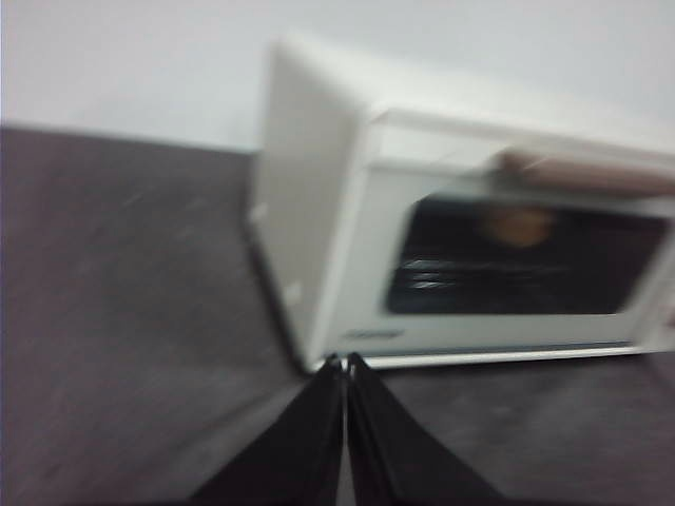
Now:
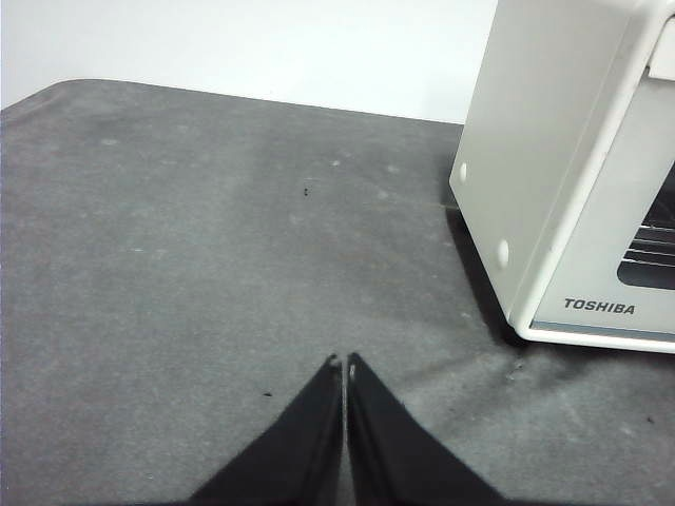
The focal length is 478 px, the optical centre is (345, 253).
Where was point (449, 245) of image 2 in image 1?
[255, 278]
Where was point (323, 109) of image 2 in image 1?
[121, 136]
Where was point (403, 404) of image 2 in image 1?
[204, 453]
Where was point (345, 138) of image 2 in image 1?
[146, 170]
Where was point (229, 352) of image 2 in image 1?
[6, 431]
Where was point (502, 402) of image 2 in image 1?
hidden
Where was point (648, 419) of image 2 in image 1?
hidden
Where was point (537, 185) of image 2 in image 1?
[314, 235]
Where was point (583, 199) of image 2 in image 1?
[346, 252]
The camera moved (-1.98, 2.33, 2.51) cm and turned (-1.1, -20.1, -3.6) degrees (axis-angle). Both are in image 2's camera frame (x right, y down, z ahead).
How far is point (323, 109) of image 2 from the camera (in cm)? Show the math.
Match in image 1: (121, 136)
Lens distortion: small
With the camera's turn undone = (121, 136) rotated by (1.1, 20.1, 3.6) degrees = (310, 129)
Disparity in y = 129 - 109 = 20 px
Pixels from centre = 129 - 253 = -124 px
Depth = (focal length · move down - pixels from centre · move ahead) / disparity = (478 · 2.33 - (-124) · 2.51) / 20 = (1113.74 - (-311.24)) / 20 = 1424.98 / 20 = 71.2 cm
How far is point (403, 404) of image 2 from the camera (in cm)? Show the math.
Match in image 1: (204, 453)
Lens distortion: small
With the camera's turn undone = (204, 453) rotated by (1.1, 20.1, 3.6) degrees = (365, 430)
Disparity in x = 365 - 403 = -38 px
Pixels from centre = 365 - 345 = 20 px
Depth = (focal length · move right - pixels from centre · move ahead) / disparity = (478 · (-1.98) - 20 · 2.51) / (-38) = (-946.44 - 50.2) / (-38) = -996.64 / (-38) = 26.2 cm
